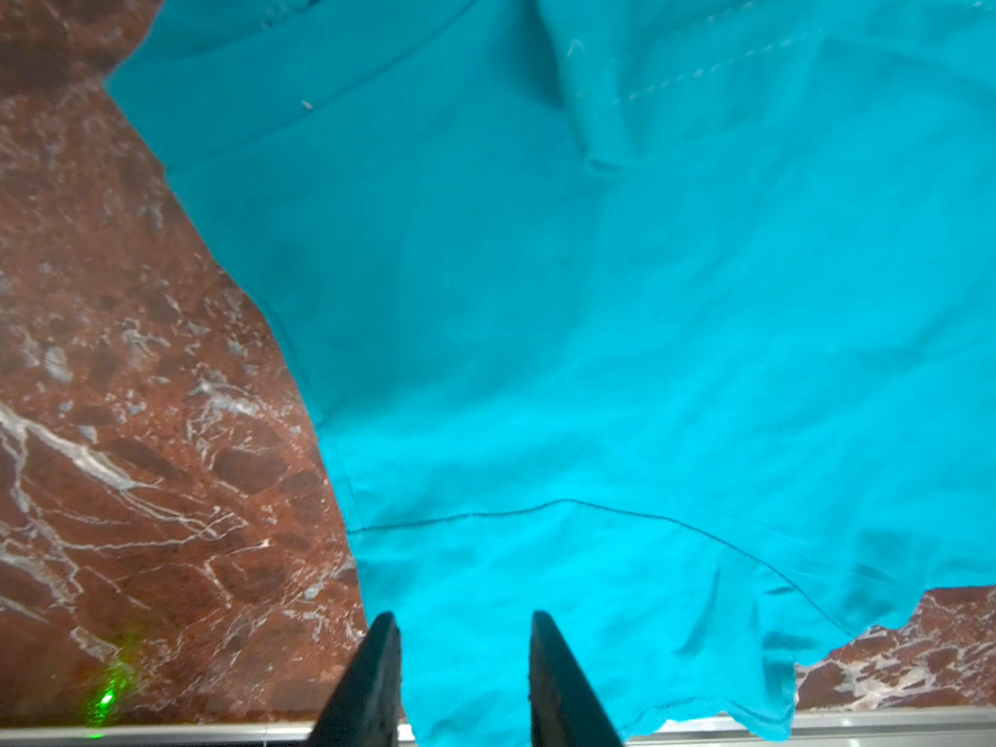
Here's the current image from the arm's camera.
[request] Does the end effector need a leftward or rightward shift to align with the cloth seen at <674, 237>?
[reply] right
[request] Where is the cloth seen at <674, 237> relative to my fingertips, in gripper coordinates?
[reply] right: 5.2 cm, up: 6.3 cm and forward: 5.3 cm
